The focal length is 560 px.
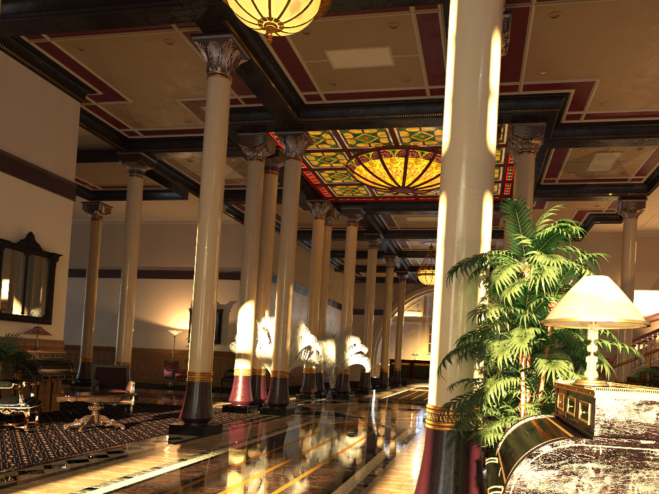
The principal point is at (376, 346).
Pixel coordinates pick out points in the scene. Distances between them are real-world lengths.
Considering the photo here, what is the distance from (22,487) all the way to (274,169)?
9.57m

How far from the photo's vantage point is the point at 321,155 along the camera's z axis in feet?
45.0

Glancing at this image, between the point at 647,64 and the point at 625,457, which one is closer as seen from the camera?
the point at 625,457

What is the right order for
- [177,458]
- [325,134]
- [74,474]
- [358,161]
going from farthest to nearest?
[358,161] → [325,134] → [177,458] → [74,474]

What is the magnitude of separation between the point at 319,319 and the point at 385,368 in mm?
7734

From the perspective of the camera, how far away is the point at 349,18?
26.8 feet

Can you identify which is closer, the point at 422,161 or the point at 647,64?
the point at 647,64

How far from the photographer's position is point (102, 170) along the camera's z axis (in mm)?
15626

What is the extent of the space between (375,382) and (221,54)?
2295 centimetres

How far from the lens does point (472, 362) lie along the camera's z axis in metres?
3.48

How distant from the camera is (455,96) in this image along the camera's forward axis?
11.7ft

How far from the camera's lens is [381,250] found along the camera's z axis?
25.0m

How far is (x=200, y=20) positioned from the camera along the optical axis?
791cm

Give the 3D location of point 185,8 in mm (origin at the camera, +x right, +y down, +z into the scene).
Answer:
(-2645, -4626, 7656)

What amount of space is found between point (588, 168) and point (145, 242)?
16.1 metres

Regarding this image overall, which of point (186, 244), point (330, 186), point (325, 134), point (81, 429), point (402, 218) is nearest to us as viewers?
point (81, 429)

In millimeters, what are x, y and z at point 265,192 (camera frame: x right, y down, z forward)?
(-2494, -3484, 12653)

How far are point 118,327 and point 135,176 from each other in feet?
11.8

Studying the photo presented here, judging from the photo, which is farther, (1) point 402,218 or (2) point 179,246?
(2) point 179,246

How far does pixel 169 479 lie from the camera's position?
5.22 metres

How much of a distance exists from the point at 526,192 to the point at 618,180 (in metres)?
5.34

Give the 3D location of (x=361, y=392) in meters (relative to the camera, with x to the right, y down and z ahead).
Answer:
(-0.40, 1.65, 20.32)

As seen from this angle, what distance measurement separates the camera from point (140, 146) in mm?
13263
